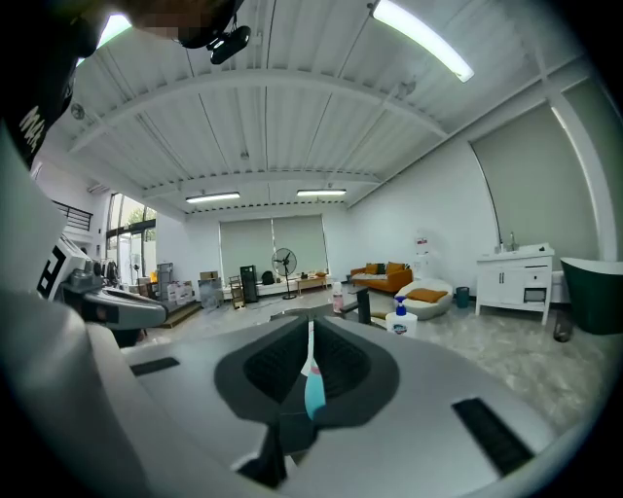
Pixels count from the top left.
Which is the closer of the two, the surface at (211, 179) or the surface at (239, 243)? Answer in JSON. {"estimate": "surface at (211, 179)"}
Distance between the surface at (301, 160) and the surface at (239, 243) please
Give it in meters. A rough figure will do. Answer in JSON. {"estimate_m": 3.1}
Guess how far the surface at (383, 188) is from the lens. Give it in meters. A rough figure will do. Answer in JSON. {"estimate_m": 3.4}
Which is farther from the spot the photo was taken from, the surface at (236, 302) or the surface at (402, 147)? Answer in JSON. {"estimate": "surface at (236, 302)"}
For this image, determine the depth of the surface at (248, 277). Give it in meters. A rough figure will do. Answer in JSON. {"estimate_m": 3.8}
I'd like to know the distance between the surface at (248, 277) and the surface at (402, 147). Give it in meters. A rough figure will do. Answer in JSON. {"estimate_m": 4.7}
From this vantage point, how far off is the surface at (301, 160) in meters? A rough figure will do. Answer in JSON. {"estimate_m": 2.5}
